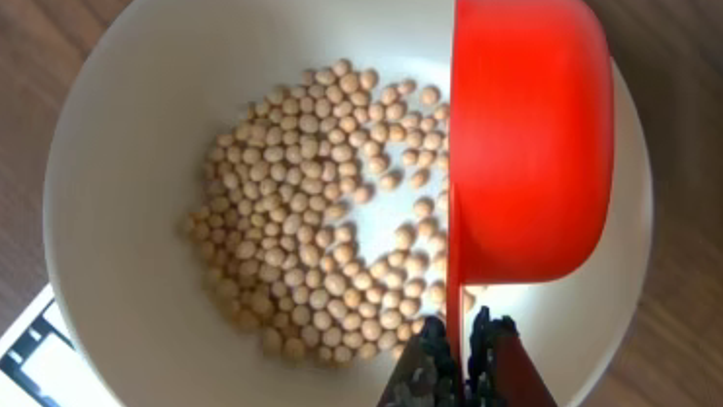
Kindly provide the distance between the point at (137,304) and the point at (164,283). [mm]
18

I want to know how far the point at (246,242) is from the camera. [mm]
230

In the actual world, the point at (474,108) is how far from the point at (8,90) (mm)?
260

The point at (172,388) vs the point at (570,189): how much deeper into the scene is the first (mm)?
94

Estimate how far from the lens the point at (137,304) is. [mm]
198

